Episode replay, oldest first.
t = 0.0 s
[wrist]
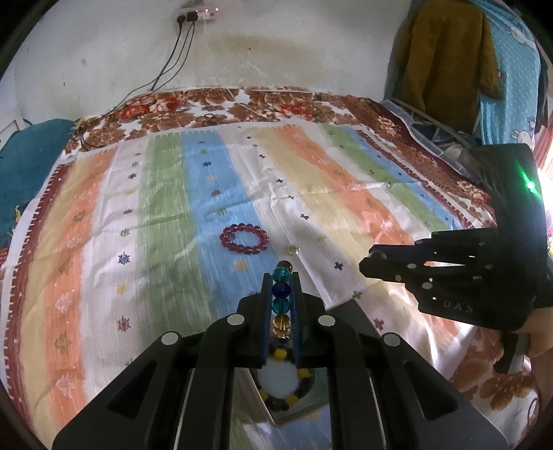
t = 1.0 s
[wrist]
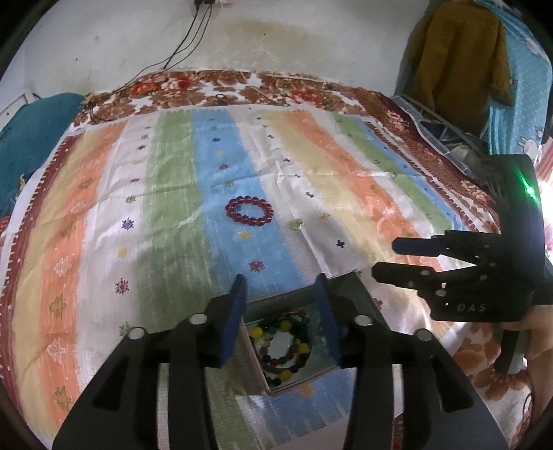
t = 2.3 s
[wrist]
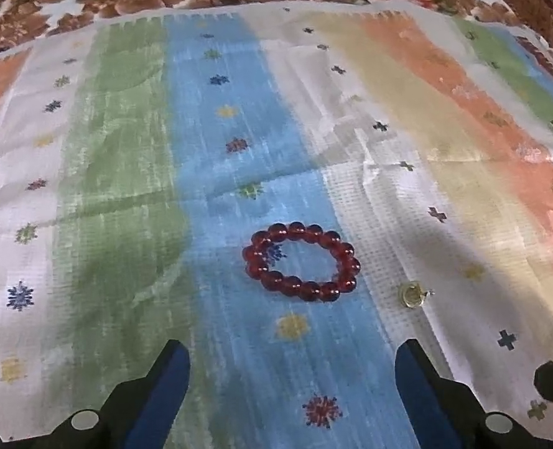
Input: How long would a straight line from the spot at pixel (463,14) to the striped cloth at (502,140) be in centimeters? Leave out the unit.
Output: 48.2
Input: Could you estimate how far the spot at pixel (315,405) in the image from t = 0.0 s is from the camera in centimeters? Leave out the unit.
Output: 18.2
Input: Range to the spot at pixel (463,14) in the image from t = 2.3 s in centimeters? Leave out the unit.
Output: 67.1
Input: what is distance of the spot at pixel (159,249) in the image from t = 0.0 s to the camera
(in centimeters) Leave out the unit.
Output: 30.3
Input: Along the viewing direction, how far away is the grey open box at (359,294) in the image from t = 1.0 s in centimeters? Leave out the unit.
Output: 22.7
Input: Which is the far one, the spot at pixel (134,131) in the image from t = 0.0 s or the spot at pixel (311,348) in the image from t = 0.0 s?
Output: spot at pixel (134,131) in the image from t = 0.0 s
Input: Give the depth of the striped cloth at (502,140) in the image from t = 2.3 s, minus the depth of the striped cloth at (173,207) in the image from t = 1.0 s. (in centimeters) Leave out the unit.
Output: 6.3
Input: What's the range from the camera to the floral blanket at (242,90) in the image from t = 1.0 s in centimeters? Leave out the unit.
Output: 71.1
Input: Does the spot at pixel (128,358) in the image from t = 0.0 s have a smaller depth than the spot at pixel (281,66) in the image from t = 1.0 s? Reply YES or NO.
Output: YES
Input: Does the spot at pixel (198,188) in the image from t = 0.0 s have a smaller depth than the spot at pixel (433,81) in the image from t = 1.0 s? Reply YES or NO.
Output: YES
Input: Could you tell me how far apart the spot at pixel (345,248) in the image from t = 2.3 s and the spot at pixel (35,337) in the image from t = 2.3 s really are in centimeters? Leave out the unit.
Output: 22.9
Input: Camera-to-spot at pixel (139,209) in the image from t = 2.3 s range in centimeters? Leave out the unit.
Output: 28.8
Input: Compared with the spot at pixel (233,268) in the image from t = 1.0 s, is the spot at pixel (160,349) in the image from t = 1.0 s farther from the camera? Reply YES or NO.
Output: NO
